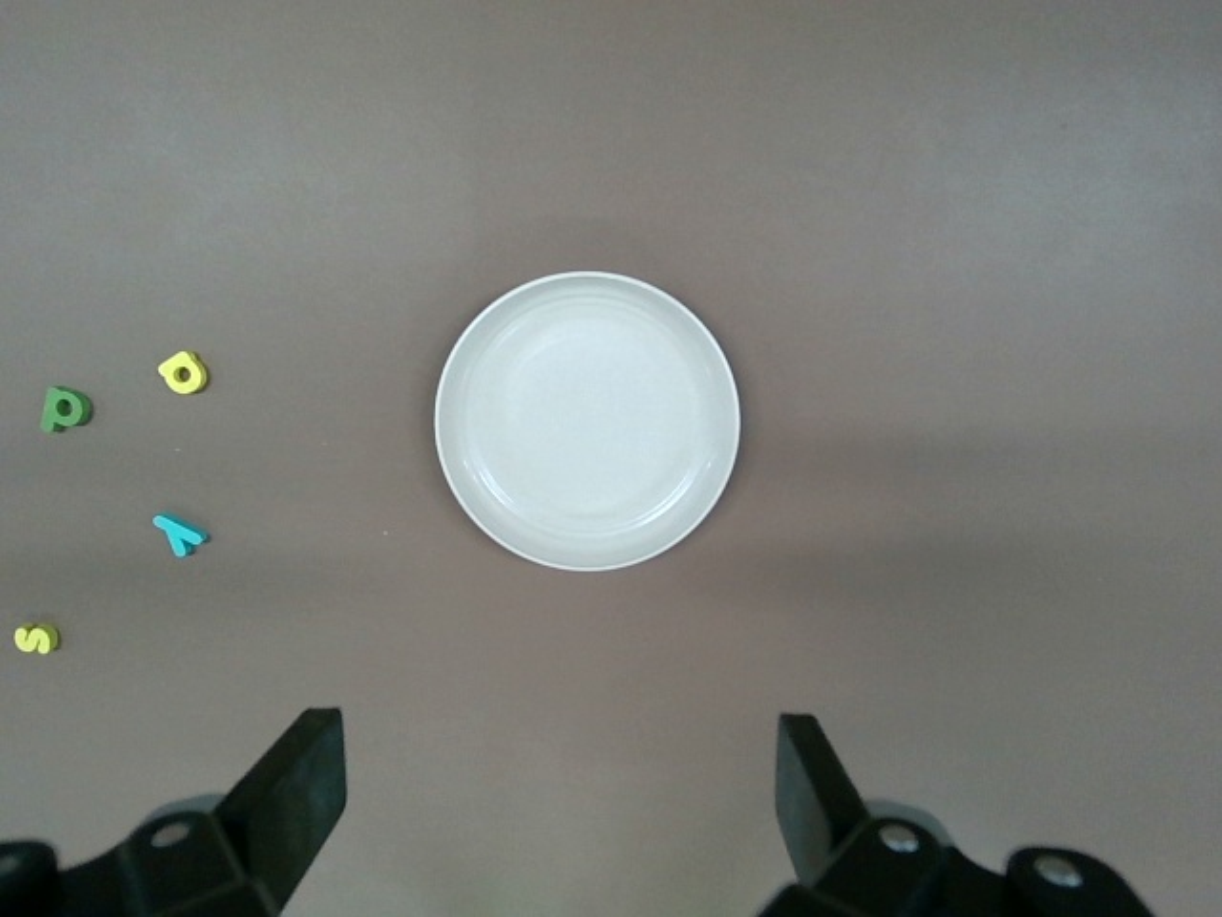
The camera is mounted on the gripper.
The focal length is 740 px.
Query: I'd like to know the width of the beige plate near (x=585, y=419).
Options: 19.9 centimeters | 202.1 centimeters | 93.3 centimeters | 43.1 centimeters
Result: 19.9 centimeters
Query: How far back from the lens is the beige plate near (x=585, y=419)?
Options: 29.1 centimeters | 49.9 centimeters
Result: 49.9 centimeters
